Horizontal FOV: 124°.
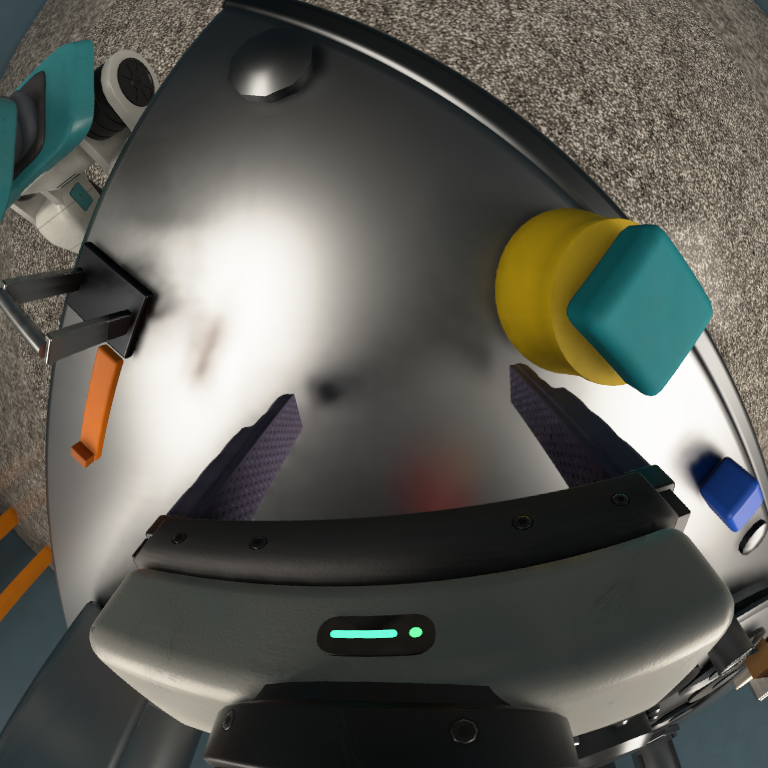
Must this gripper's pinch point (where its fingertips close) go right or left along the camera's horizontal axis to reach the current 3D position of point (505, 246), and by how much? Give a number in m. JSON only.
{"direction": "right", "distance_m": 0.063}

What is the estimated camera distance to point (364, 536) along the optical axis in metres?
0.071

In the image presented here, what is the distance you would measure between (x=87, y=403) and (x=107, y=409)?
17 mm

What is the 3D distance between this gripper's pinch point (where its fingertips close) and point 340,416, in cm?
5.3

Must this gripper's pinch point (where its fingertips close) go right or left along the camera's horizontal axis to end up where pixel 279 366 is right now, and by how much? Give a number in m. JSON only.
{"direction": "left", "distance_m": 0.081}

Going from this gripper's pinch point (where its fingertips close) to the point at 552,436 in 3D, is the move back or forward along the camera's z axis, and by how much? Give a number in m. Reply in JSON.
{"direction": "back", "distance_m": 0.073}

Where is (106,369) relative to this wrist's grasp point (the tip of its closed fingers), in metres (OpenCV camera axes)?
(-0.166, -0.016, -0.053)

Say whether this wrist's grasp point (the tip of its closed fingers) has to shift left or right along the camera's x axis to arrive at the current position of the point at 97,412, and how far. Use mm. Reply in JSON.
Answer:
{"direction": "left", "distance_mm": 185}

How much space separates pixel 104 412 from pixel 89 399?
14 mm

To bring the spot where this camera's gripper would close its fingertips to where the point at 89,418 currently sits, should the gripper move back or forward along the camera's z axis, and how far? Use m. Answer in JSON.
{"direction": "back", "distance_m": 0.040}

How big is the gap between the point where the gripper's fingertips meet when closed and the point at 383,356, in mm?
32

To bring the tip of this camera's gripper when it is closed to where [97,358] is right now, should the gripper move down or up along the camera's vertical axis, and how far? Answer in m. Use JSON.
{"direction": "up", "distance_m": 0.023}

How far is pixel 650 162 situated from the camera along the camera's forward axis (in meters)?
0.807

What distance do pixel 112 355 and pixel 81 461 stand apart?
8.3cm

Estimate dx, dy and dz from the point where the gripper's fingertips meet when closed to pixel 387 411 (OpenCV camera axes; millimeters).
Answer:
(-9, 10, 28)

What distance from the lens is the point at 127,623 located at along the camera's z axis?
4.6 cm

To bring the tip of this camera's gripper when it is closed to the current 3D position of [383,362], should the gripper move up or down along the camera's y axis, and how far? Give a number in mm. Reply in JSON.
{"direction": "up", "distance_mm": 22}

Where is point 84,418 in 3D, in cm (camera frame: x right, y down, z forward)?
(-19.1, 2.2, 16.8)

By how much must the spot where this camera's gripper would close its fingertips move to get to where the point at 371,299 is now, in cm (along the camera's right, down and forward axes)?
(-1.9, -6.0, 0.4)

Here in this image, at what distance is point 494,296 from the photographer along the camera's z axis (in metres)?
0.207
